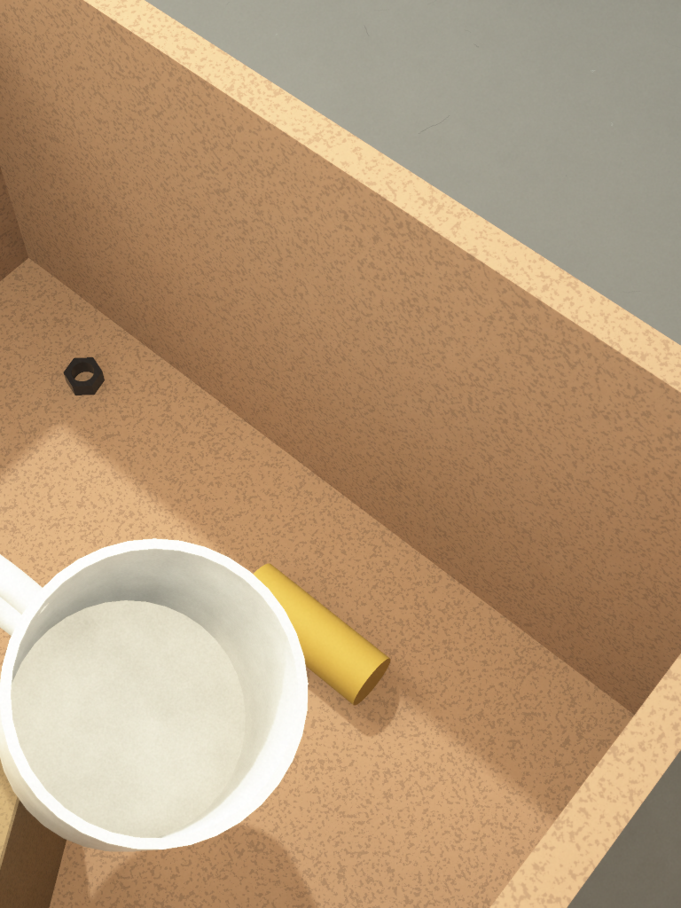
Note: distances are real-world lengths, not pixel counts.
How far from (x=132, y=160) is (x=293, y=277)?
0.083 meters

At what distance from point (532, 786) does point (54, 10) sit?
1.160ft

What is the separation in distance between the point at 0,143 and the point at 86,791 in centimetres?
29.7

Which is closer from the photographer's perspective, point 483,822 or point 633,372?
point 633,372

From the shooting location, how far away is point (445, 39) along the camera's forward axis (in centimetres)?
74.5

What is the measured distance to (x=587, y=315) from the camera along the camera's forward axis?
384 mm

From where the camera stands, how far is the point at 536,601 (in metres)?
0.537

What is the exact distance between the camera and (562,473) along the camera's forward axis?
449 millimetres

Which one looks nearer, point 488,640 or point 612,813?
point 612,813

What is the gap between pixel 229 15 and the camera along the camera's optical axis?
75.1 cm

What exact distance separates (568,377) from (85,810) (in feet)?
0.714

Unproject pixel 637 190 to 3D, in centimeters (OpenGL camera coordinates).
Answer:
(15.8, 14.1, -69.3)

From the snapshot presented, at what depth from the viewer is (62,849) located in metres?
0.515

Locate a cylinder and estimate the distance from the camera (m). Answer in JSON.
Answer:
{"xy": [327, 639], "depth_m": 0.537}

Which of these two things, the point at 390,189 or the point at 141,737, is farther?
the point at 141,737

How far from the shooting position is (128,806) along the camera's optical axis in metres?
0.445

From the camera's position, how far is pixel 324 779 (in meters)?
0.534

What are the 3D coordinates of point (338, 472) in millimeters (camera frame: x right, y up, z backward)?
(-1, -8, -583)
